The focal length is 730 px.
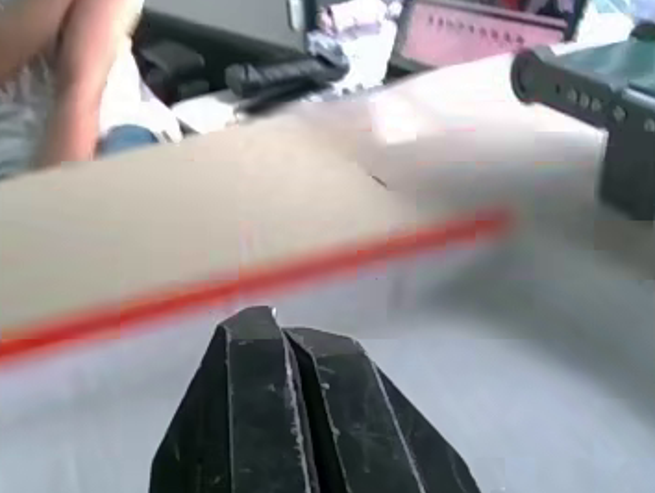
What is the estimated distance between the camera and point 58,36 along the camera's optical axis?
1.01 meters

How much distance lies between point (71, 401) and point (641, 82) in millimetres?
319

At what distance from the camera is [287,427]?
6.7 cm

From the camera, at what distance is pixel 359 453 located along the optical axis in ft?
0.22

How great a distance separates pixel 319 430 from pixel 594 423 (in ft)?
0.78

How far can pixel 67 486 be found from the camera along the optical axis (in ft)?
0.84

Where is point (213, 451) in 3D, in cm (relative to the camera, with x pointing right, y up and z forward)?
(-1.0, -1.9, 6.5)

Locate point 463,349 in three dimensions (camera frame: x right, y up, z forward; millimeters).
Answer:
(58, -45, 322)

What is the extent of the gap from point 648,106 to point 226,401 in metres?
0.35

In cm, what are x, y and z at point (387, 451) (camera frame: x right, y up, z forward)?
(0.6, -1.9, 6.8)

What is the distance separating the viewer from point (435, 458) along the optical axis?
6.9 cm

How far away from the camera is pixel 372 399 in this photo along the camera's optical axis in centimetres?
7.5

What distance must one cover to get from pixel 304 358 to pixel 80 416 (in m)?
0.23

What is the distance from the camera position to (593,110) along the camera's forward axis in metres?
0.41

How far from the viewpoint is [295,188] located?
493mm

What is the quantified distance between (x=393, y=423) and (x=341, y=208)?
38.8cm

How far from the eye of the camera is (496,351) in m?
0.32
